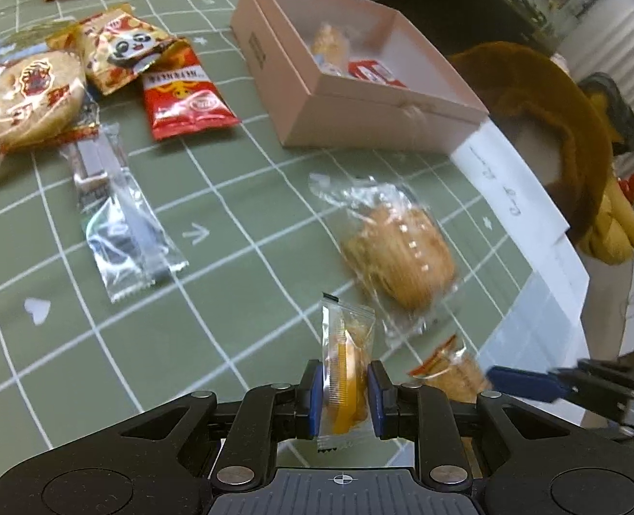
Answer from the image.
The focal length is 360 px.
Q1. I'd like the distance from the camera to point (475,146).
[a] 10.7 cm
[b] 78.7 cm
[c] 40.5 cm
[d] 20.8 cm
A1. c

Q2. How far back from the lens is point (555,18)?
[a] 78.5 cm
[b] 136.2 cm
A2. b

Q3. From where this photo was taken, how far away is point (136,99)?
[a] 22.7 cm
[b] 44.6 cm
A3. a

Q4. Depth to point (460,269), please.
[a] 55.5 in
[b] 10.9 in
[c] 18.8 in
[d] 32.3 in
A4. b

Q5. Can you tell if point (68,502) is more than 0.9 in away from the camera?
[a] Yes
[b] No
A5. a

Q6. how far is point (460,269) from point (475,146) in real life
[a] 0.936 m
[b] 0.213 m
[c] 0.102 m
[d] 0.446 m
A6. b

